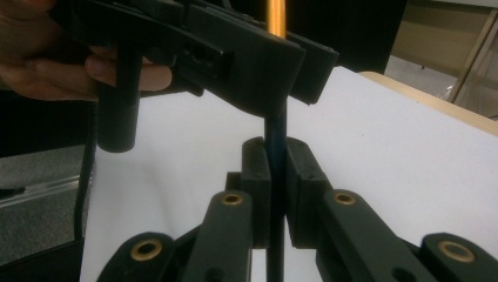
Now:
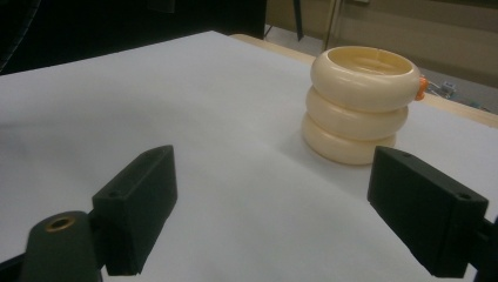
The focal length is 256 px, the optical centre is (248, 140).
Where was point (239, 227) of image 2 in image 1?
out of view
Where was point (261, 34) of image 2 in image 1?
[383, 68]
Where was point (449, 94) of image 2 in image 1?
out of view
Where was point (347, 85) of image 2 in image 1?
out of view
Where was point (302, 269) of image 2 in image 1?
out of view
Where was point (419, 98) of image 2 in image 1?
out of view
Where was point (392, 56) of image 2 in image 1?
out of view
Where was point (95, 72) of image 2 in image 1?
[214, 105]
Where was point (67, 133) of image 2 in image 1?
[180, 186]
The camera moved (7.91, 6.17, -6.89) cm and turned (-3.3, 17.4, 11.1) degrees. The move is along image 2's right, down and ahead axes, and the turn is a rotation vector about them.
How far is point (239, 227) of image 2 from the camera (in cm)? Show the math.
Same point in image 1: out of view, so can't triangulate
Depth by eye ≈ 21.0 cm
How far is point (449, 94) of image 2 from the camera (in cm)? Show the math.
Same point in image 1: out of view, so can't triangulate
Depth by eye ≈ 168.9 cm
